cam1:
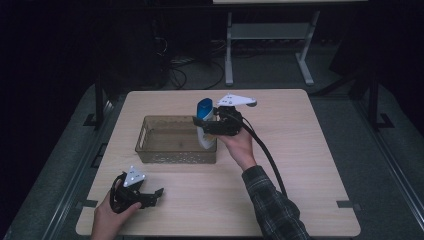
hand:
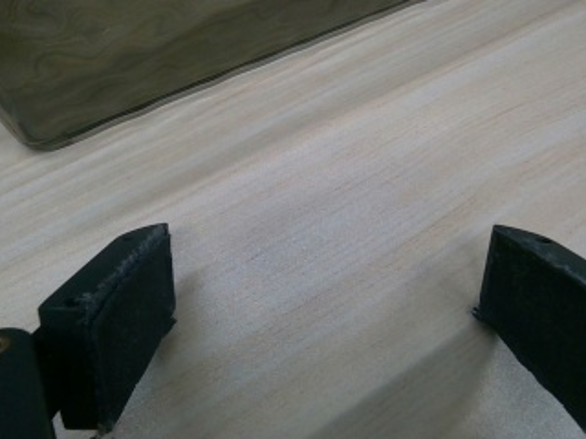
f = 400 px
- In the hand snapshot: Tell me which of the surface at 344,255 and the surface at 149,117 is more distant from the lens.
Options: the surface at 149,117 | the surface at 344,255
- the surface at 149,117
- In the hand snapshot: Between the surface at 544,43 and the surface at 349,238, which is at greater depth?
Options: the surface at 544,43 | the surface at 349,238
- the surface at 544,43
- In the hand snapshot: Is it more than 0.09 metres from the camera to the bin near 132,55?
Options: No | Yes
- Yes
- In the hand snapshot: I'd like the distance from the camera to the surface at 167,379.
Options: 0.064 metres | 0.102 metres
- 0.102 metres
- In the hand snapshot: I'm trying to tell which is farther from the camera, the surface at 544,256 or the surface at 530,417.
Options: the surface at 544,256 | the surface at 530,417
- the surface at 530,417
